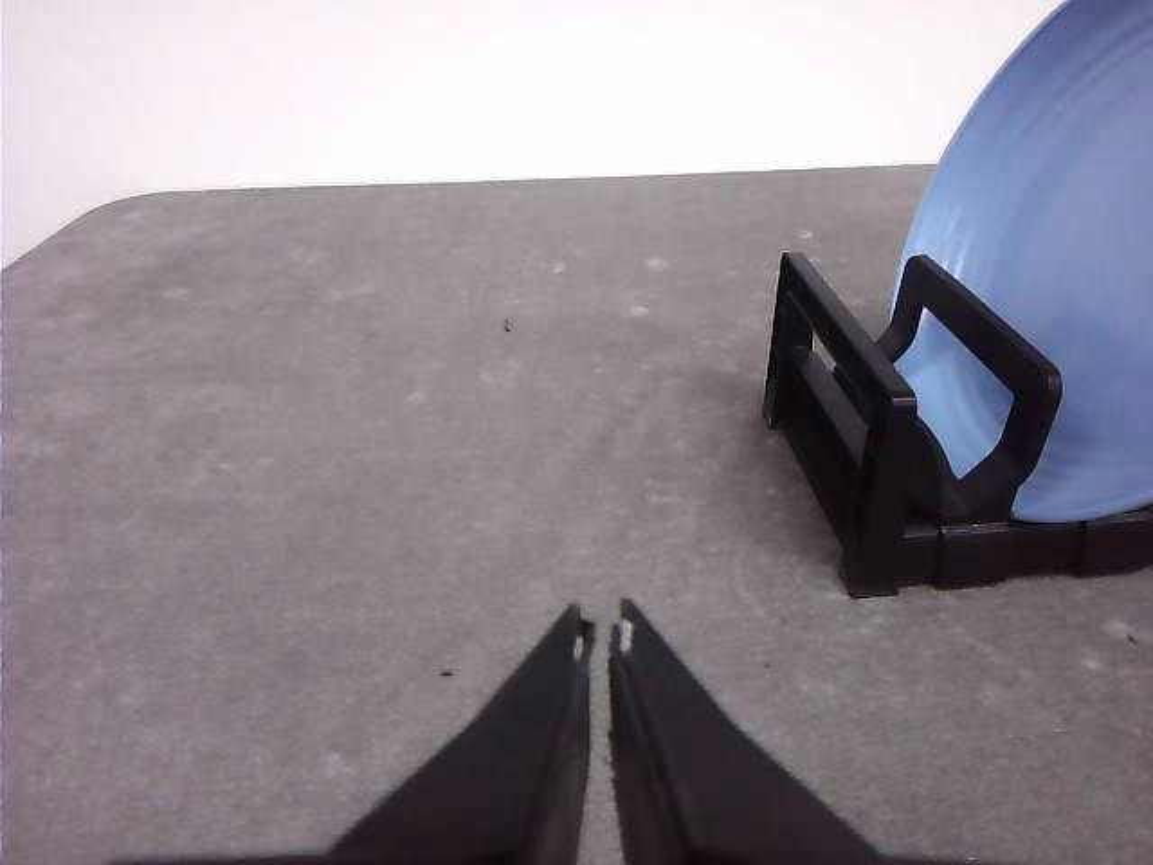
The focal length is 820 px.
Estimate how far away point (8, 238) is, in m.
0.71
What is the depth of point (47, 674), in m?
0.26
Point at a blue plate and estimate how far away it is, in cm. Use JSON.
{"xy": [1034, 215], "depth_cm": 33.4}
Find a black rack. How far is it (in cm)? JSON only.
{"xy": [914, 523], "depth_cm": 28.1}
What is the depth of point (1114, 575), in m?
0.29
